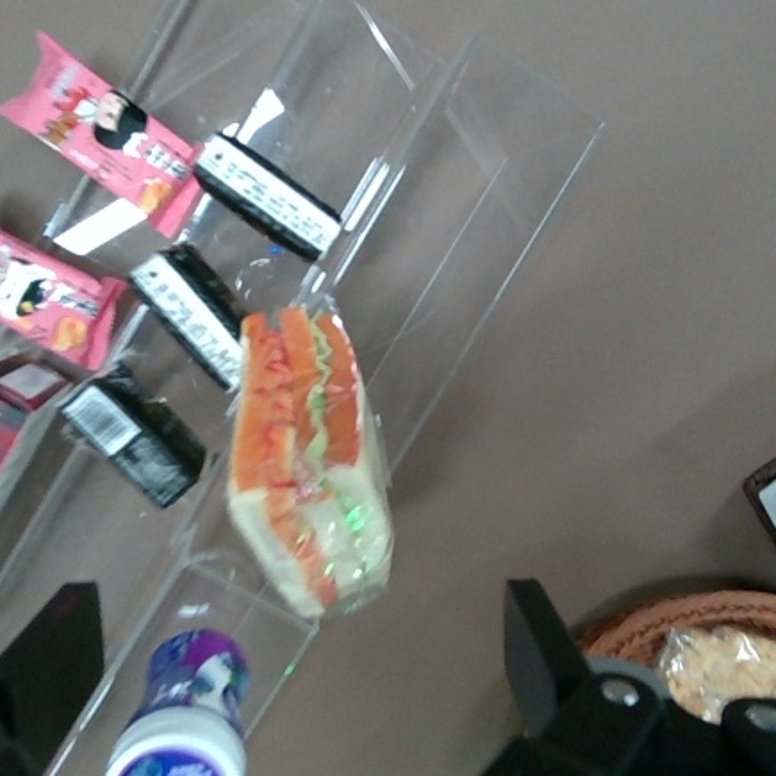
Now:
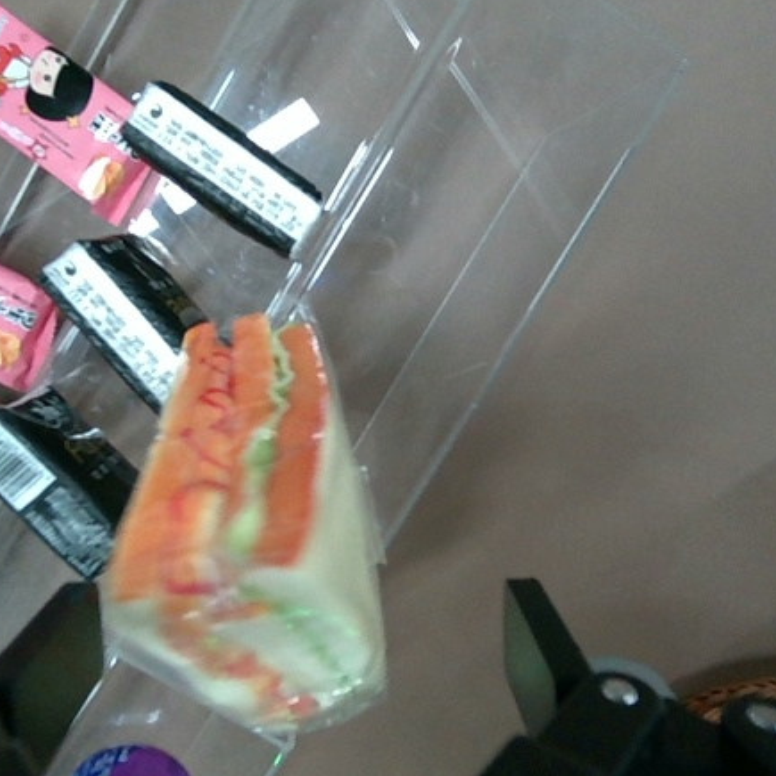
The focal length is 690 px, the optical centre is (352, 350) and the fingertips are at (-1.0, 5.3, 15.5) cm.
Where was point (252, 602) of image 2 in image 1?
[324, 490]
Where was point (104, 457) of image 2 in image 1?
[168, 416]
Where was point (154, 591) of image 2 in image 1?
[262, 485]
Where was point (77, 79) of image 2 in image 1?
[135, 116]
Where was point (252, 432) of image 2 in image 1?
[309, 389]
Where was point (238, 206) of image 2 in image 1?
[279, 225]
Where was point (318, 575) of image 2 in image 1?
[365, 472]
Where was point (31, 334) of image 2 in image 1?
[94, 321]
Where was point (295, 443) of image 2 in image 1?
[339, 394]
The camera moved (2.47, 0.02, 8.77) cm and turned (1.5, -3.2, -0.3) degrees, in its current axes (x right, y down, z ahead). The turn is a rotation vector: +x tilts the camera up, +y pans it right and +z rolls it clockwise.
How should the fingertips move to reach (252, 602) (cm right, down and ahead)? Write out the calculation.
In image 1: (324, 490)
Lens distortion: small
Without the rotation = (324, 490) rotated by (-1.5, 3.2, 0.3) degrees = (362, 509)
Shift in x = 362 − 252 = 110 px
Pixels from centre = 362 − 352 = 10 px
Depth = (focal length × move right − pixels from centre × move ahead) ÷ shift = (690 × 2.47 − 10 × 8.77) ÷ 110 = (1704.3 − 87.7) ÷ 110 = 1616.6 ÷ 110 = 14.7 cm
Right of the camera = (x − centre x) × depth ÷ focal length = (252 − 352) × 14.7 ÷ 690 = -2.1 cm
Down from the camera = (y − centre y) × depth ÷ focal length = (602 − 350) × 14.7 ÷ 690 = 5.4 cm
Offset = (right, down, depth) − fingertips = (-2.1, 5.4, 14.7) − (-1.0, 5.3, 15.5) = (-1.1, 0.1, -0.8) cm
Would closing now pinch that exact spot? yes
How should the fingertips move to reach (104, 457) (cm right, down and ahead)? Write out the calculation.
In image 1: (168, 416)
Lens distortion: small
Without the rotation = (168, 416) rotated by (-1.5, 3.2, 0.3) degrees = (208, 432)
Shift in x = 208 − 104 = 104 px
Pixels from centre = 208 − 352 = -144 px
Depth = (focal length × move right − pixels from centre × move ahead) ÷ shift = (690 × 2.47 − (-144) × 8.77) ÷ 104 = (1704.3 − (-1262.88)) ÷ 104 = 2967.18 ÷ 104 = 28.5 cm
Right of the camera = (x − centre x) × depth ÷ focal length = (104 − 352) × 28.5 ÷ 690 = -10.2 cm
Down from the camera = (y − centre y) × depth ÷ focal length = (457 − 350) × 28.5 ÷ 690 = 4.4 cm
Offset = (right, down, depth) − fingertips = (-10.2, 4.4, 28.5) − (-1.0, 5.3, 15.5) = (-9.2, -0.9, 13.0) cm
Would closing now pinch that exact spot? no
